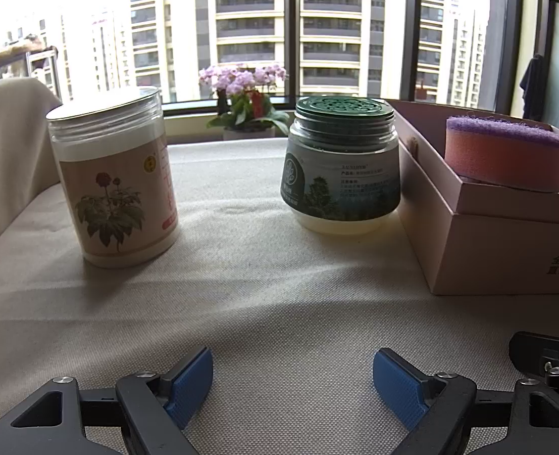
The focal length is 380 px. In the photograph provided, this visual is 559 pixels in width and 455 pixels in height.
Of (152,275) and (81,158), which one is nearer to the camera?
(81,158)

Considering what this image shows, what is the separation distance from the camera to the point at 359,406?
0.130 m

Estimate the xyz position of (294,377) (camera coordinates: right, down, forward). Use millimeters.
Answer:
(6, 61, 144)

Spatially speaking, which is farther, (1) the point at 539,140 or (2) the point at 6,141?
(2) the point at 6,141

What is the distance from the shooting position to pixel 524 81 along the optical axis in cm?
172.2

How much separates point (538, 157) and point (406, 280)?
0.103 m

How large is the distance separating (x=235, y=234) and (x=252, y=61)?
80.42 inches

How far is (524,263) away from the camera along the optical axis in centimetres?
18.0

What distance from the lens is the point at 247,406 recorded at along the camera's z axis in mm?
133

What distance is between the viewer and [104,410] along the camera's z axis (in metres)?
0.081

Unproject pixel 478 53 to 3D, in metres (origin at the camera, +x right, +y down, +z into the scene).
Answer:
(1.229, -1.137, 1.958)

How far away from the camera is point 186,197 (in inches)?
12.07

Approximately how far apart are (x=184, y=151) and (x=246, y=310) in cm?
26.9

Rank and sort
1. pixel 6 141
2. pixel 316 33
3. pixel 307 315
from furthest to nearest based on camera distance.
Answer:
pixel 316 33, pixel 6 141, pixel 307 315

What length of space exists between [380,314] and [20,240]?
0.284m

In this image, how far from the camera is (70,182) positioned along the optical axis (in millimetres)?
197

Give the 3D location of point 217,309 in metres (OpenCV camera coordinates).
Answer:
(-0.031, 0.040, 0.182)

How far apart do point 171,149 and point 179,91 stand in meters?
1.932

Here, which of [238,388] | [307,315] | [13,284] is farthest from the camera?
[13,284]

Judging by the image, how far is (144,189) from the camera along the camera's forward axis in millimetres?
214

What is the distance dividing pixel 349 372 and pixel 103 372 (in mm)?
109

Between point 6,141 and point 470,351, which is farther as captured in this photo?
point 6,141

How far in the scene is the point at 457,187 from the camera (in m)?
0.167
